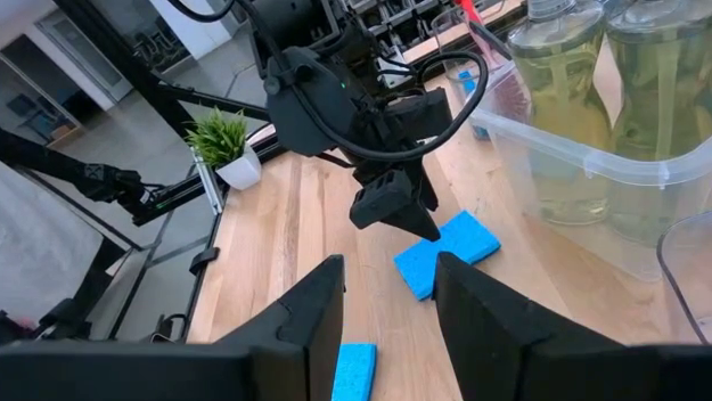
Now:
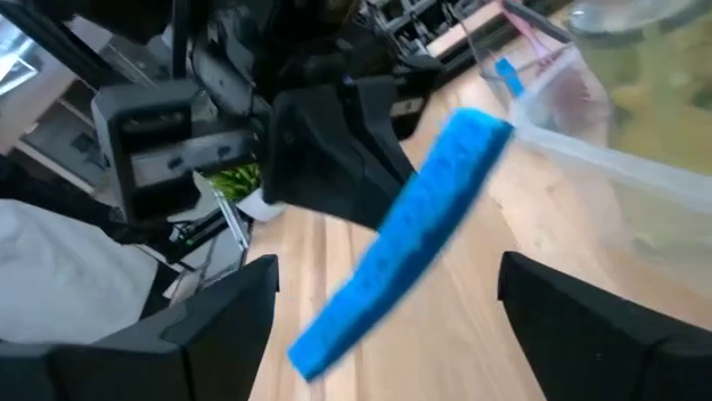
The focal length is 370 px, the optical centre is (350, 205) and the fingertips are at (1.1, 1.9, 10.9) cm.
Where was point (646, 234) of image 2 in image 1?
[553, 203]
